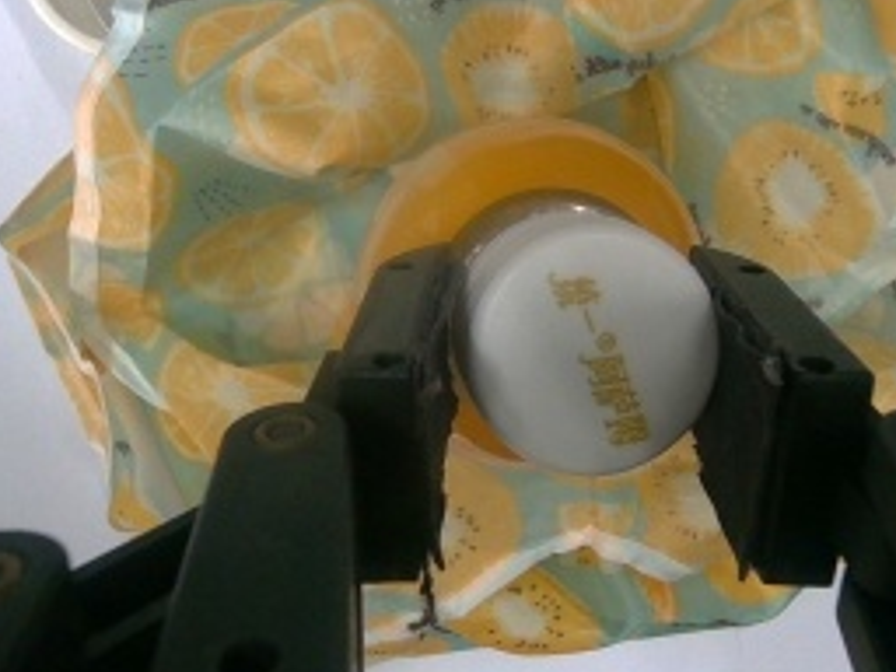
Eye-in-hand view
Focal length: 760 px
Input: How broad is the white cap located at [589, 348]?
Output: 3.1 centimetres
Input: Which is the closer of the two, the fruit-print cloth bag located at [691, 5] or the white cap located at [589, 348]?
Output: The white cap
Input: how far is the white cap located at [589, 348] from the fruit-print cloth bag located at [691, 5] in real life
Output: 15.2 centimetres
